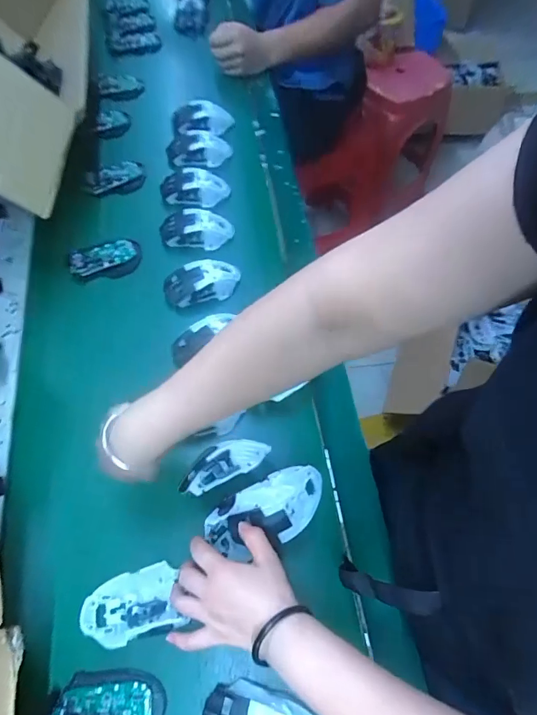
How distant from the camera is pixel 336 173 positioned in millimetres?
1573

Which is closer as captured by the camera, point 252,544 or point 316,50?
point 252,544

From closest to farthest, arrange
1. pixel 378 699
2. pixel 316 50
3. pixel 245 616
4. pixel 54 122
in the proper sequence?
pixel 378 699
pixel 245 616
pixel 54 122
pixel 316 50

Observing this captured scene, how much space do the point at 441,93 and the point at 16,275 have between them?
1492 mm

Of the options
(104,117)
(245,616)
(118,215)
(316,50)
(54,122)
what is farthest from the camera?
(316,50)

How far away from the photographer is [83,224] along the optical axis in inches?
28.27

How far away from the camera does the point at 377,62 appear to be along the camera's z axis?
1.51 meters

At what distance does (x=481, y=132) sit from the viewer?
6.643 ft

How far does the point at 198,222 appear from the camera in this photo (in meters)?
0.71

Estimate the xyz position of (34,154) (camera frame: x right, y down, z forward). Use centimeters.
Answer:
(-32.3, -27.5, 62.8)

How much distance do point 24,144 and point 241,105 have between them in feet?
1.59

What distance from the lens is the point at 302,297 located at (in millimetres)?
325

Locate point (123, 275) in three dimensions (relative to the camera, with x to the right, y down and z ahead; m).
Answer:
(-0.232, -0.127, 0.708)

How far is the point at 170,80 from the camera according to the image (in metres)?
0.94

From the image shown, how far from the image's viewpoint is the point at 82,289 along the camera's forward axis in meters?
0.69

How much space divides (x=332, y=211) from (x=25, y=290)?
56.14 inches

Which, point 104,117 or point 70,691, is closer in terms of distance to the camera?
point 70,691

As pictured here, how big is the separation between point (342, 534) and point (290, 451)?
0.13 meters

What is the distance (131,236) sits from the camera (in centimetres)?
73.5

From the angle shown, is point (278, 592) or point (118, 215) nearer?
point (278, 592)

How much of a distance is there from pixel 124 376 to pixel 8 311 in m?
0.19

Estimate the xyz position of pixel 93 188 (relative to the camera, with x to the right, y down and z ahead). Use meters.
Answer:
(-0.300, -0.284, 0.775)

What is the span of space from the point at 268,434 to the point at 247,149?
1.868ft
